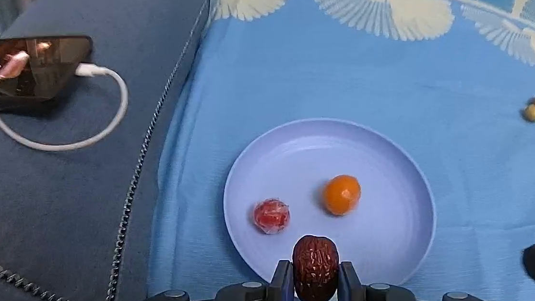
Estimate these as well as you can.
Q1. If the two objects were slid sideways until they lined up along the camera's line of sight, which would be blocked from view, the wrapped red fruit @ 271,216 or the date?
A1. The wrapped red fruit

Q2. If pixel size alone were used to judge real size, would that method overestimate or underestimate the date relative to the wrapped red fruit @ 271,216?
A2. Overestimate

